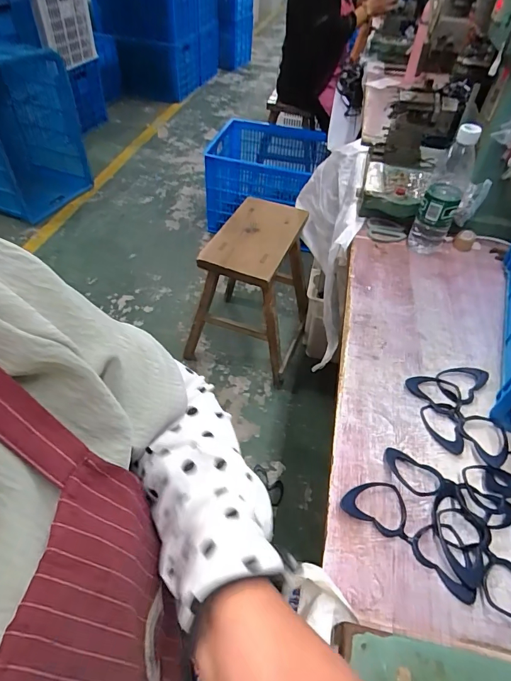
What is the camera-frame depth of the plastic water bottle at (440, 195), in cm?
73.1
